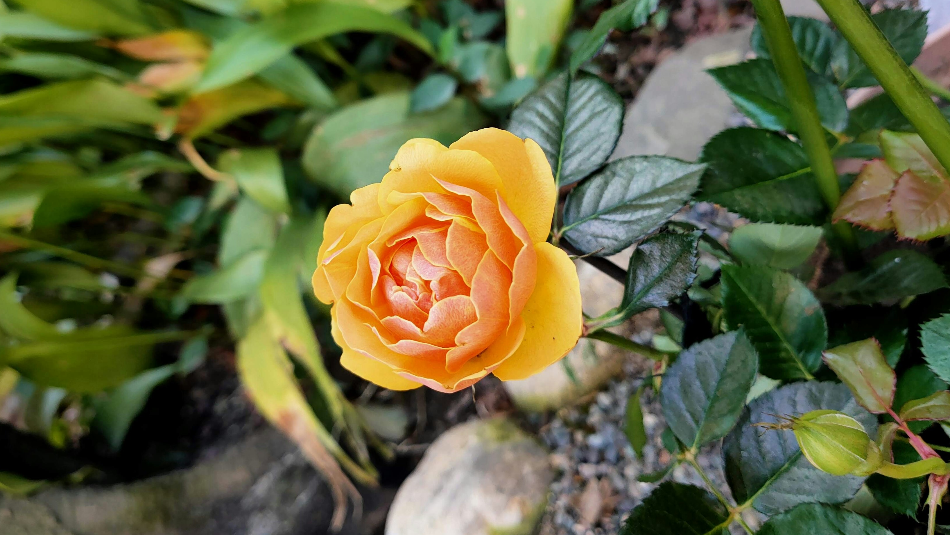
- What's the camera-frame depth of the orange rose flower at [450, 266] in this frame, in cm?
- That's 18.3cm.
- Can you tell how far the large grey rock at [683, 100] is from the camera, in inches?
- Around 19.5in.
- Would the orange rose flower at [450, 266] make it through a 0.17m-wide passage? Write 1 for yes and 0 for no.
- 1
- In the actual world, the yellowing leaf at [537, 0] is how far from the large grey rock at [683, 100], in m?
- Roughly 0.124m.
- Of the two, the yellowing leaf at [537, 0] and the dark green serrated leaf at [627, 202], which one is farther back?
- I think the yellowing leaf.
